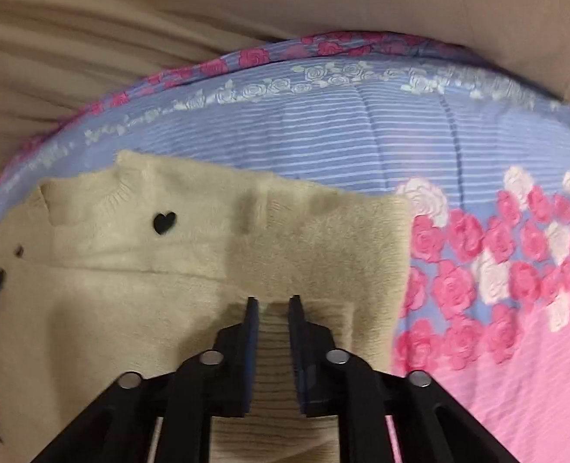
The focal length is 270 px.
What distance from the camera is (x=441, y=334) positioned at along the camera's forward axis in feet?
0.453

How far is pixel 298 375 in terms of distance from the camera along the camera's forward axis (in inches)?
2.95

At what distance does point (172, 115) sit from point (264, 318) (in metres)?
0.225

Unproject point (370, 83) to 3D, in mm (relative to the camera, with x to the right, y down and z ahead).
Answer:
(81, -139, 217)

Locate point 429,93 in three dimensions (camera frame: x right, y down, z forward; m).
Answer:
(0.137, -0.131, 0.203)

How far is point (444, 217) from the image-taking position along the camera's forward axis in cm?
16.5

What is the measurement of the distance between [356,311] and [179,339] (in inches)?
3.70

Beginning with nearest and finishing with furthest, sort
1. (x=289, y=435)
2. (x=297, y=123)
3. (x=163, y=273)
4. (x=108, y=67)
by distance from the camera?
1. (x=289, y=435)
2. (x=163, y=273)
3. (x=297, y=123)
4. (x=108, y=67)

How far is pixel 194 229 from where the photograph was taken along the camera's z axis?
17.1cm

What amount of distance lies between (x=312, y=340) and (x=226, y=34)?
30.4cm

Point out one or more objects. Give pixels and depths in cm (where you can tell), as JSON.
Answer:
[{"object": "folded sleeve", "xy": [273, 365], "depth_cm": 10.9}, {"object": "blue striped band", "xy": [360, 130]}]

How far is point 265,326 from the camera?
12.4 cm

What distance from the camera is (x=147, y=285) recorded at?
14.7cm

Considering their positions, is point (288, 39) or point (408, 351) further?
point (288, 39)

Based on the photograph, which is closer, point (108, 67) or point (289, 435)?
point (289, 435)

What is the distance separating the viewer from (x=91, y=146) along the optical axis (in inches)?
9.87

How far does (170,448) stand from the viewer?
41 millimetres

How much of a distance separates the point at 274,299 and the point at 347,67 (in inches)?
9.57
